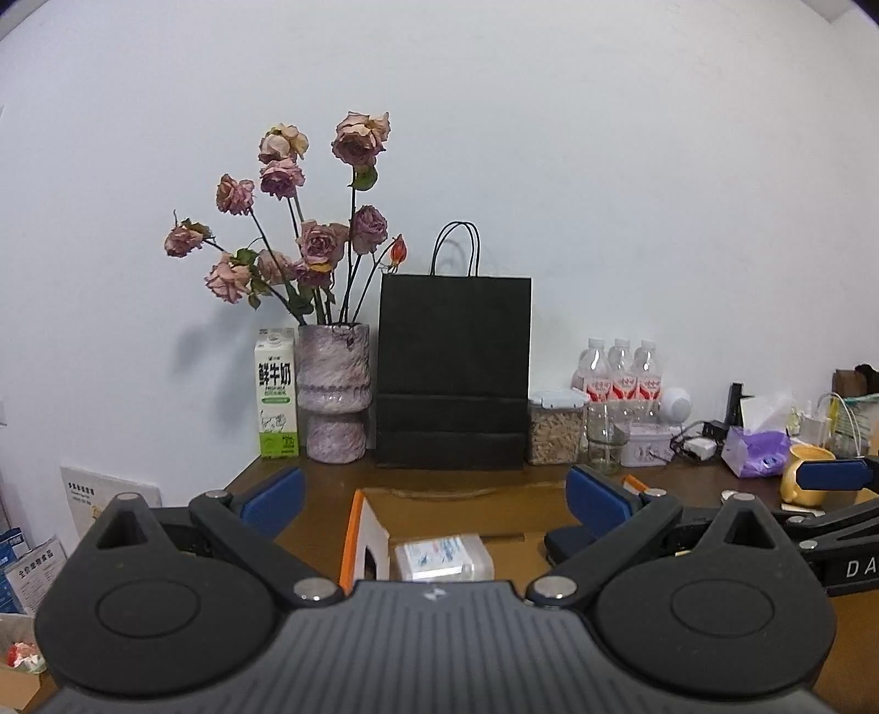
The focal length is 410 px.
Query: What is the 3D position of the purple tissue pack relative to the camera, given as x, y, z in mm with axes x right, y down, z forward?
Result: [568, 157, 564]
